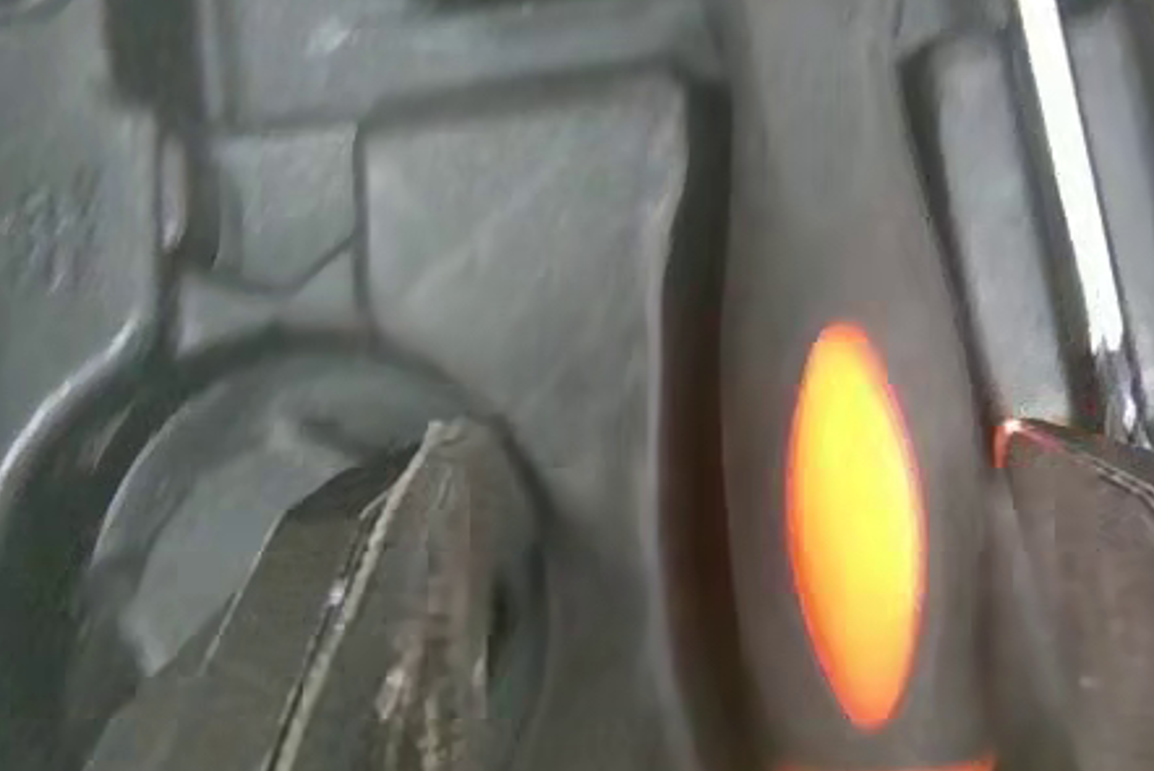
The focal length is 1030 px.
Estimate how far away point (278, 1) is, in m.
0.126
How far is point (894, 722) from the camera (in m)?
0.088
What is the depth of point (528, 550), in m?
0.098
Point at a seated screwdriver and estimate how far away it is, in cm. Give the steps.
Location: (836, 186)
Endpoints: (726, 287), (943, 276)
Span in pixels = sqrt((943 - 726)^2 + (287 - 276)^2) = 217 px
Physical span ≈ 2.1 cm
Distance = focal length * physical span / span in pixels = 1030 * 2.1 / 217 = 10.0 cm
